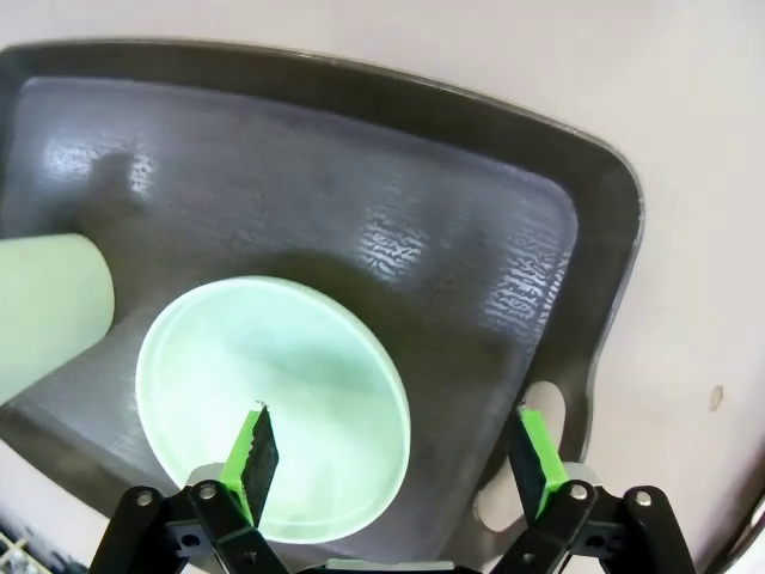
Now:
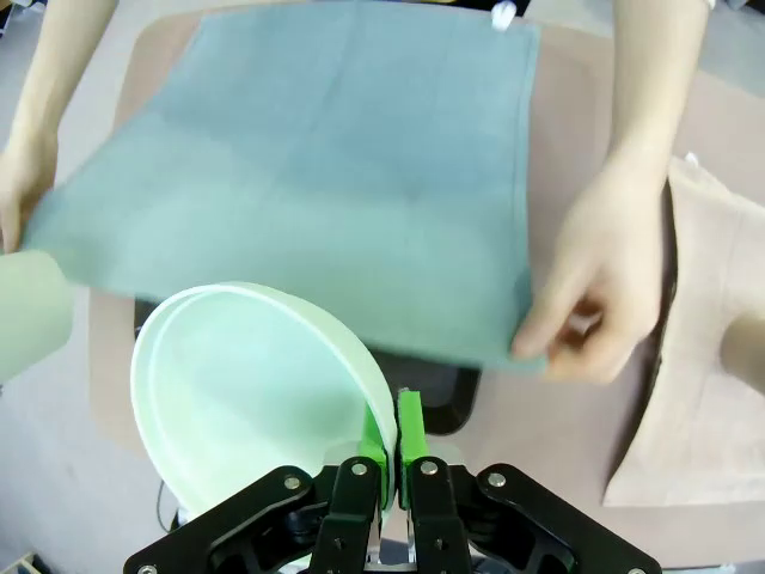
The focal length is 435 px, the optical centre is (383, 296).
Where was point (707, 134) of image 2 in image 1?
out of view
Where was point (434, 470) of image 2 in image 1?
on the gripper
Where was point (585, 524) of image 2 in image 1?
on the gripper
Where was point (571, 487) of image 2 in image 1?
out of view
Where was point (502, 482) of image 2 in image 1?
on the gripper
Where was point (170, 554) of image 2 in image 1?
on the gripper
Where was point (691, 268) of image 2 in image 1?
out of view
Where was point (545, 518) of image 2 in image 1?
on the gripper
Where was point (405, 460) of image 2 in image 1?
on the gripper
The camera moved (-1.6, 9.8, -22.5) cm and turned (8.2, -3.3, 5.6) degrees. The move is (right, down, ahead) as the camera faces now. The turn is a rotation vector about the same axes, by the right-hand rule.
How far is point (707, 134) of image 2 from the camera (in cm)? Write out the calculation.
Match in image 1: out of view, so can't triangulate
Estimated depth ~ 35.1 cm
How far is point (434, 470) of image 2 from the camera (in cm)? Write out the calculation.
Match in image 1: it moves with the camera, so can't triangulate
Estimated depth ~ 10.5 cm
